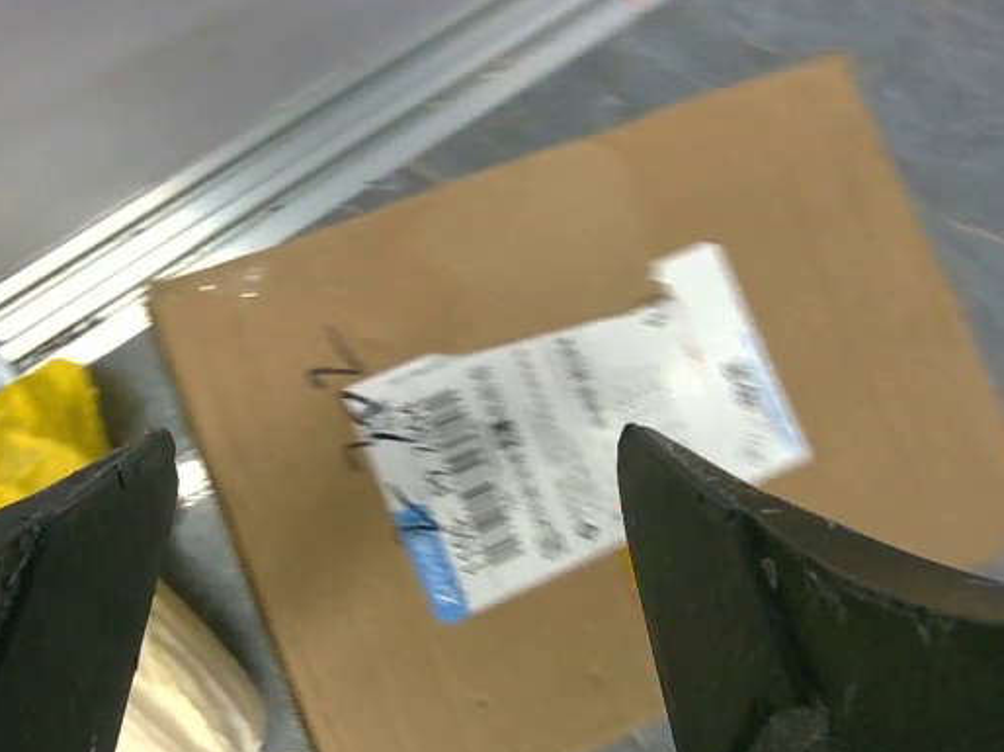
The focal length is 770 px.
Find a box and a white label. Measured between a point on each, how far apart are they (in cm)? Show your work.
Box: at (430, 715), depth ≈ 22.0 cm
White label: at (493, 442), depth ≈ 23.0 cm
Difference in the image plane ≈ 8.0 cm
Depth difference = 23.0 − 22.0 = 1.0 cm
Distance = √(difference in the image plane² + depth difference²) = √(8.0² + 1.0²) = 8.1 cm
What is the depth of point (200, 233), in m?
0.391
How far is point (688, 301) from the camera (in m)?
0.242
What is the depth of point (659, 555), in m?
0.127
